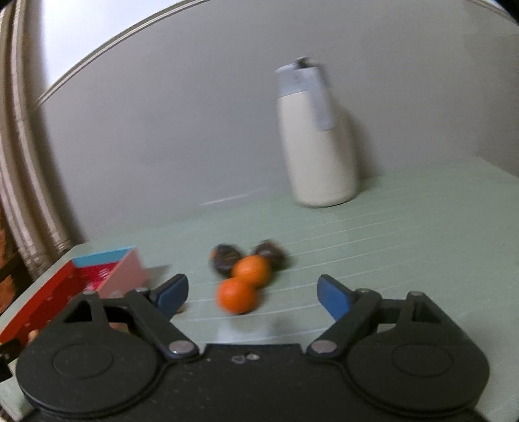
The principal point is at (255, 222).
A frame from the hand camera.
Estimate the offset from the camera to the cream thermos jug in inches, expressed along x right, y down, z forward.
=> (4.3, -4.8, 14.9)
